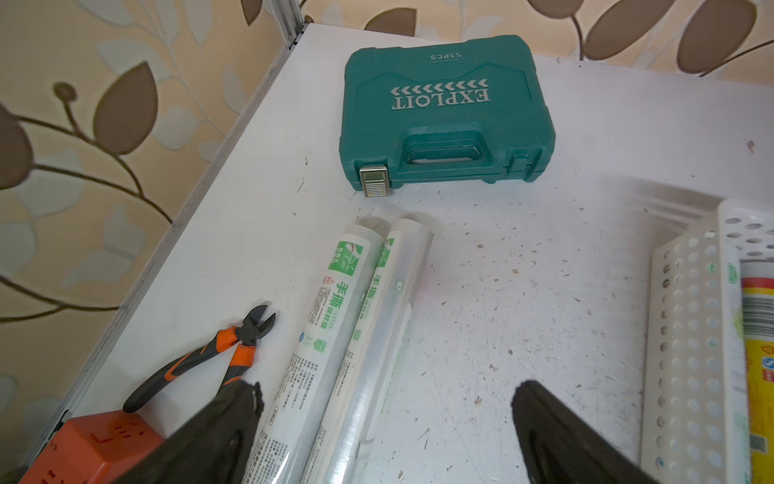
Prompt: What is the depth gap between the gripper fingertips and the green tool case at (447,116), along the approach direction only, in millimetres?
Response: 281 mm or so.

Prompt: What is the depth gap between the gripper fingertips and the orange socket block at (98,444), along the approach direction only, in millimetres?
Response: 66 mm or so.

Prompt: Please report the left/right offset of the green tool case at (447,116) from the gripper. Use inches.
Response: Best guess: 2.8 in to the right.

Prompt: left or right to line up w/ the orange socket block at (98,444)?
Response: Going by the photo, left.

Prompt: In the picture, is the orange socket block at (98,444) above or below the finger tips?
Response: The orange socket block at (98,444) appears below the finger tips in the picture.

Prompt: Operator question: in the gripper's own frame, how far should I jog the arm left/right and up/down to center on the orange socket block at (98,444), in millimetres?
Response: It's 240 mm to the left and 154 mm down in the gripper's frame.

